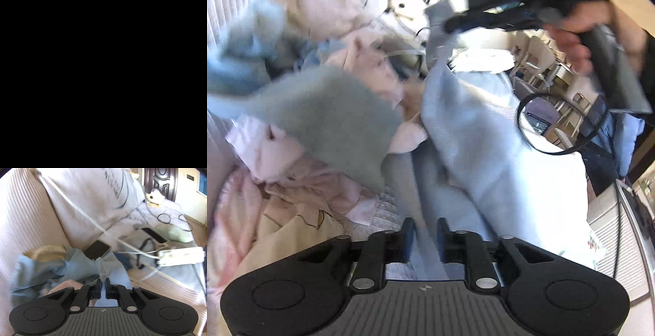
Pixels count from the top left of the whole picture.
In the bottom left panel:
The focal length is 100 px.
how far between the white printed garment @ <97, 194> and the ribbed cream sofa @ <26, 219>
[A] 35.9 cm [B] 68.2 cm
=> [A] 35.9 cm
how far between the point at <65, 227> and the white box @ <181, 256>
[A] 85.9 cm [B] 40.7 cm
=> [B] 40.7 cm
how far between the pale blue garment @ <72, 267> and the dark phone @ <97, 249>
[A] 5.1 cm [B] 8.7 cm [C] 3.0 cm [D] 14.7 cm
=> [D] 14.7 cm
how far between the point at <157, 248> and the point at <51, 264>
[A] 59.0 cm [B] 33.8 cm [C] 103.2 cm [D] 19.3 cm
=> [B] 33.8 cm
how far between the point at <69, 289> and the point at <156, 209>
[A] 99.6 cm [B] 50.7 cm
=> [A] 99.6 cm
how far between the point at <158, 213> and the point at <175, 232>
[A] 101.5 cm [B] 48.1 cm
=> [B] 48.1 cm
